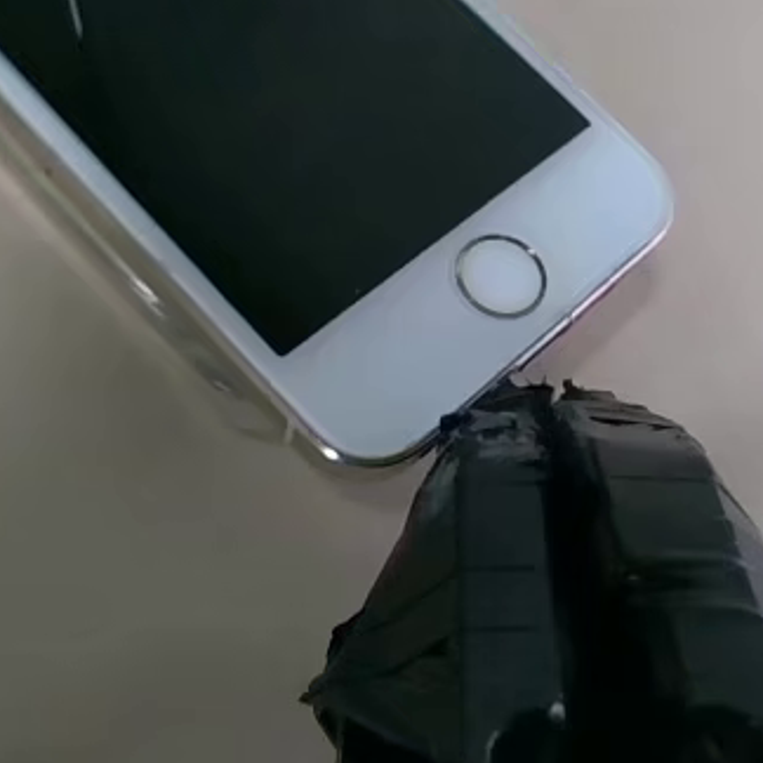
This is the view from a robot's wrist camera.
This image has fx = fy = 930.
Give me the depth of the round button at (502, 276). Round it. 4 inches
